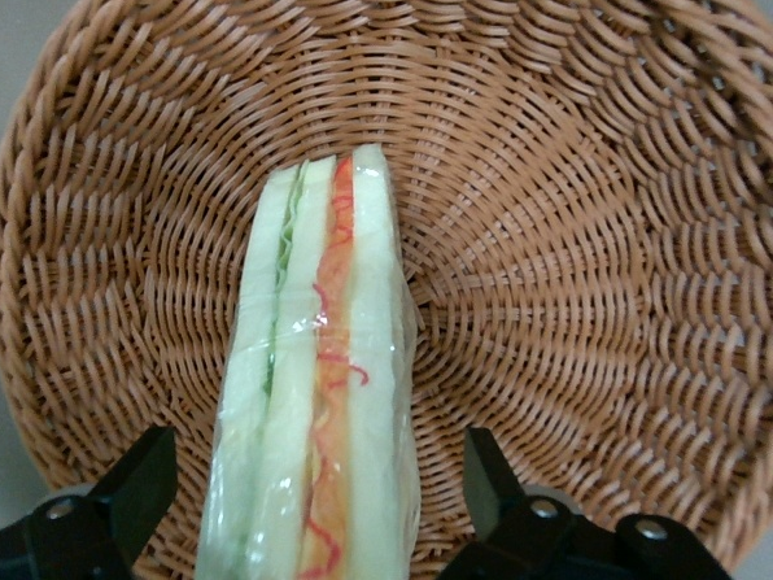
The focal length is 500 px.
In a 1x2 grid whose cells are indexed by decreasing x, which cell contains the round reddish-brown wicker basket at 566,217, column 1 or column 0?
column 0
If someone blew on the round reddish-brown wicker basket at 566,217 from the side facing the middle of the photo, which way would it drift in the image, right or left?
right
